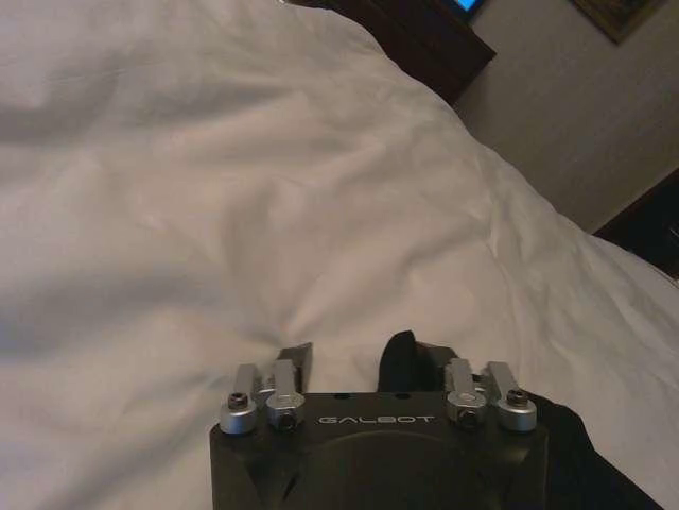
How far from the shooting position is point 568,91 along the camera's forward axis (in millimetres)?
2869

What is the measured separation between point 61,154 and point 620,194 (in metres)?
3.68

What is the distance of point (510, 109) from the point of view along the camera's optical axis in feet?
9.82

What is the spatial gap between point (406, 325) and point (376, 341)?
3.8 centimetres

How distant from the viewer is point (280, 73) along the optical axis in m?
0.43

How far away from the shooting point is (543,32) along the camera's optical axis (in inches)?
107.90

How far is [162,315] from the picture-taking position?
0.537 feet

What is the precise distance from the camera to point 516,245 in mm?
582

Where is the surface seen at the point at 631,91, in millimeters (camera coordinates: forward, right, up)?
(2800, 1947, 1135)

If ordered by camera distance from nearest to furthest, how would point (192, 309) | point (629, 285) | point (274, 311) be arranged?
point (192, 309) < point (274, 311) < point (629, 285)

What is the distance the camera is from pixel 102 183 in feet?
0.65

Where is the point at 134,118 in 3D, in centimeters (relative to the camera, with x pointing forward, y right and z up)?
(24.3, -12.1, 8.3)

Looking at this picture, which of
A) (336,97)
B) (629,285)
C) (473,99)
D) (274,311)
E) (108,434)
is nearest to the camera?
(108,434)

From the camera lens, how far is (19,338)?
0.423ft

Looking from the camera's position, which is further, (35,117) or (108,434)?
(35,117)

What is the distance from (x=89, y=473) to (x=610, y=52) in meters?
3.48

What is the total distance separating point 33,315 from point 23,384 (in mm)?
24

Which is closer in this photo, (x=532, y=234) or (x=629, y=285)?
(x=532, y=234)

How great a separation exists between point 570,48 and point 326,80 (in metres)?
2.92

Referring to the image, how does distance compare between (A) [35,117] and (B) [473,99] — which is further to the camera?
(B) [473,99]

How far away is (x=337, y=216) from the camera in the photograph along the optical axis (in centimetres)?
31.6

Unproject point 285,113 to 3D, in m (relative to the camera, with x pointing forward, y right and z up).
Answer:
(0.379, -0.051, 0.134)

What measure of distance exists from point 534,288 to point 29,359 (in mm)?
498
